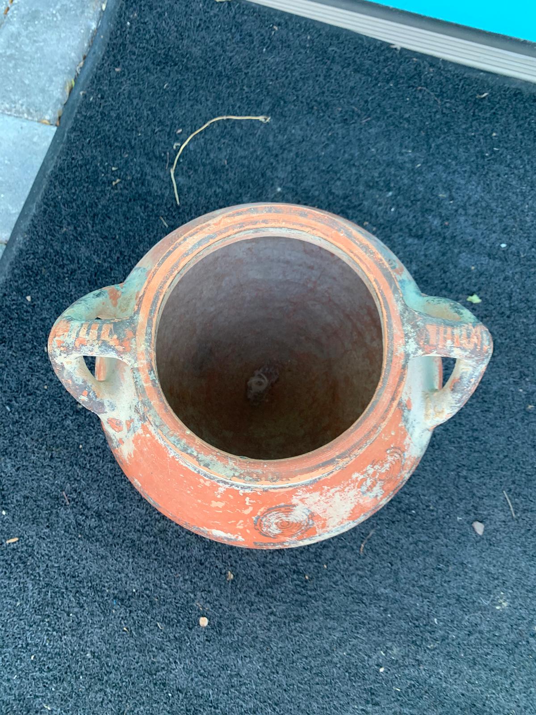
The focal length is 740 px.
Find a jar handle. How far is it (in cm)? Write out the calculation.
Position in the image: (95, 342)
Edges: (86, 407), (96, 290)
Size in the image = √((96 − 86)² + (407 − 290)²) = 117 px
Actual size ≈ 8.2 cm
Depth = focal length × actual size ÷ size in the image = 740 × 8.2 ÷ 117 = 51.9 cm
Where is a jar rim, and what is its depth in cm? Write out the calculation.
Position in the image: (247, 229)
Edges: (252, 487), (286, 203)
Size in the image = √((286 − 252)² + (487 − 203)²) = 286 px
Actual size ≈ 20.1 cm
Depth = focal length × actual size ÷ size in the image = 740 × 20.1 ÷ 286 = 52.0 cm
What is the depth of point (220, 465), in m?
0.51
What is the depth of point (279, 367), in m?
0.75
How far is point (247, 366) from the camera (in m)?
0.75
